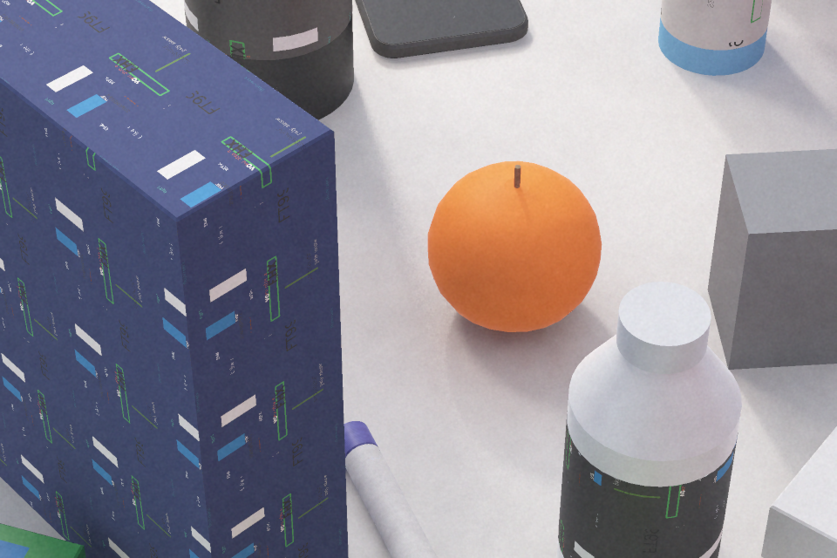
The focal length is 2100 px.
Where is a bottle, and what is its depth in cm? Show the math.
Position in the image: (649, 435)
Endpoints: (566, 416), (738, 429)
Size in pixels = sqrt((738 - 566)^2 + (429 - 416)^2) = 172 px
Real size ≈ 5.7 cm
Distance from the camera = focal length * real size / size in pixels = 2100 * 5.7 / 172 = 69.6 cm
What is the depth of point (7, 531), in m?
0.734
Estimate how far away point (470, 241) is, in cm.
82.1
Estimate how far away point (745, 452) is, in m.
0.814
